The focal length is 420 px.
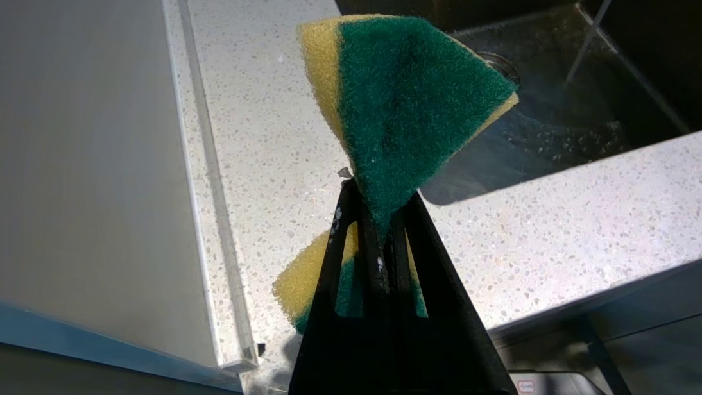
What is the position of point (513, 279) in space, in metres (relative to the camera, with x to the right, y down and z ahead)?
(0.119, 0.060, 0.308)

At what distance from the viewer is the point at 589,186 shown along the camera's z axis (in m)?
0.349

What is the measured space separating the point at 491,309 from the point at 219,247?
0.204m

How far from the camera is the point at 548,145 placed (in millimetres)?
620

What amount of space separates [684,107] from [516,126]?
23.4 centimetres

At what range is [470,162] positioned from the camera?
0.608m

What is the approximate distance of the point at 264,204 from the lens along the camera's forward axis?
0.337 meters

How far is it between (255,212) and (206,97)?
134 millimetres

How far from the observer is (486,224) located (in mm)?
330

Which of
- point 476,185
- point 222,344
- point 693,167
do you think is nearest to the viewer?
point 222,344

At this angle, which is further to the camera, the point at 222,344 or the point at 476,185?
the point at 476,185

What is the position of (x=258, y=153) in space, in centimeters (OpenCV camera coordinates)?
(-8.0, -3.8, 36.2)

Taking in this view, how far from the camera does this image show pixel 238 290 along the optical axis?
29.9 centimetres

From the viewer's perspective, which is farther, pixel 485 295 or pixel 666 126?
pixel 666 126

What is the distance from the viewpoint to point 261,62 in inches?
16.41

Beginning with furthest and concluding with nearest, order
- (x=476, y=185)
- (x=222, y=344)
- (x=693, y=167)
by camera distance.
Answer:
(x=476, y=185) → (x=693, y=167) → (x=222, y=344)

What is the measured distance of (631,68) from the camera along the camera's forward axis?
67.3cm

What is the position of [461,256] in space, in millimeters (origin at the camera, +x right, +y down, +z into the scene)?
(83, 45, 314)

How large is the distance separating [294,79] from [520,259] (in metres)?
0.261

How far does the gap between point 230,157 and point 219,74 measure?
0.100 metres

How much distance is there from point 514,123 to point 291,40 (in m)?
0.375

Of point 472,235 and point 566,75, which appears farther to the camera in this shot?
point 566,75

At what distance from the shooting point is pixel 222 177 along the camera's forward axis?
1.144ft
